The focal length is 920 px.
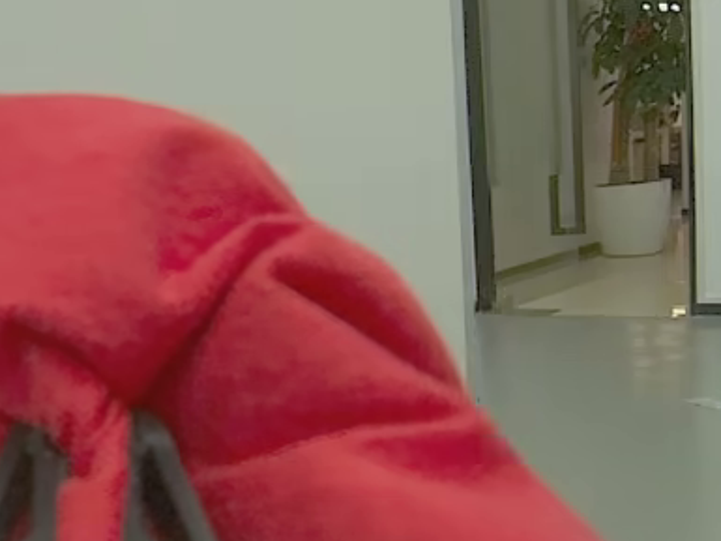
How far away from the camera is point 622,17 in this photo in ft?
14.695

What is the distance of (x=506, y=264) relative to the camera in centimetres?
457.2

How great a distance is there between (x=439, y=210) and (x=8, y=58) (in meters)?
0.560

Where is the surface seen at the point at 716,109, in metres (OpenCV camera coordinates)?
(1.173, -0.538, 3.802)

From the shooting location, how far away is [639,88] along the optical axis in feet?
14.976

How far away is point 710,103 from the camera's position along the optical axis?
150.00 inches

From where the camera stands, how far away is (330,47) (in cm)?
89.1

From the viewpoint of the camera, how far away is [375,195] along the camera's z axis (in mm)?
959

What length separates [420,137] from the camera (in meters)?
1.025

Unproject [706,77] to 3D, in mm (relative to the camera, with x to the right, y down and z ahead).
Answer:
(1140, -650, 3806)

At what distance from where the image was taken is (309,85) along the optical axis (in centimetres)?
86.8

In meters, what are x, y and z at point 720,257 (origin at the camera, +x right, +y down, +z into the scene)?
(1.222, -0.025, 3.845)

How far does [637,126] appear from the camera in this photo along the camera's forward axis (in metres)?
4.640
